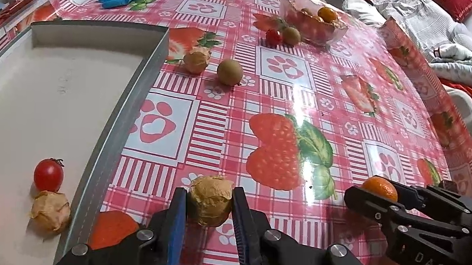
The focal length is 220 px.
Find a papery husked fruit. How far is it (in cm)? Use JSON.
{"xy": [210, 205], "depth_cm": 10.7}
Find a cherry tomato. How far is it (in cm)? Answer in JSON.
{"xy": [48, 174], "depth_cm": 11.1}
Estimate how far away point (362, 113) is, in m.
0.22
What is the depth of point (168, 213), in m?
0.09
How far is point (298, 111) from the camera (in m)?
0.20
